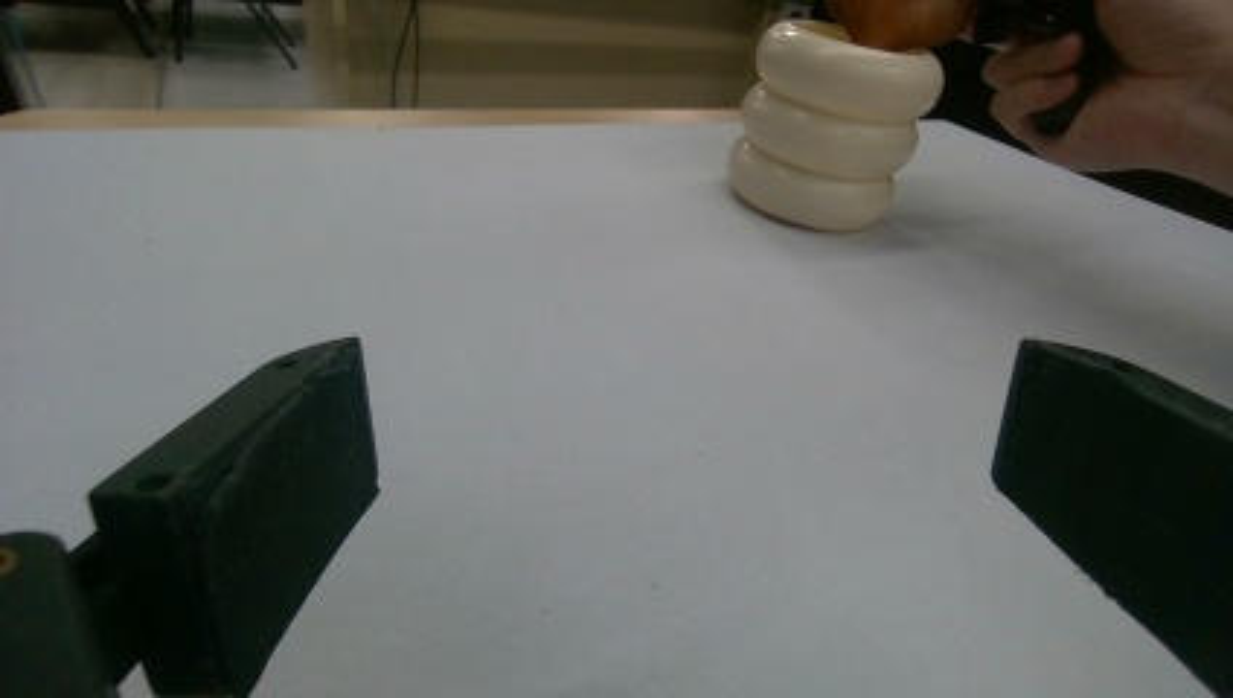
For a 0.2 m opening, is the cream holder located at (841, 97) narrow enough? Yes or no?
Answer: Yes
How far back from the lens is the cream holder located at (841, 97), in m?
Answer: 0.331
